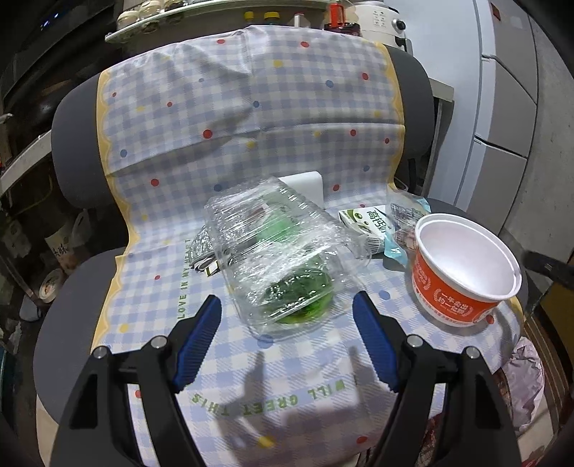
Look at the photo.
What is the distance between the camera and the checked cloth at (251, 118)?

around 0.301 meters

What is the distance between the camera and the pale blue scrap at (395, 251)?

around 0.267 meters

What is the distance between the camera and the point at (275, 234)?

around 0.218 meters

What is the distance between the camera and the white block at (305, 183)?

around 0.354 meters

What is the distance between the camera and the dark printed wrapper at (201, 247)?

around 0.273 meters

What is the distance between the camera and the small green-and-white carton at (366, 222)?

around 0.301 meters

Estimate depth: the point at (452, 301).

around 0.157 meters

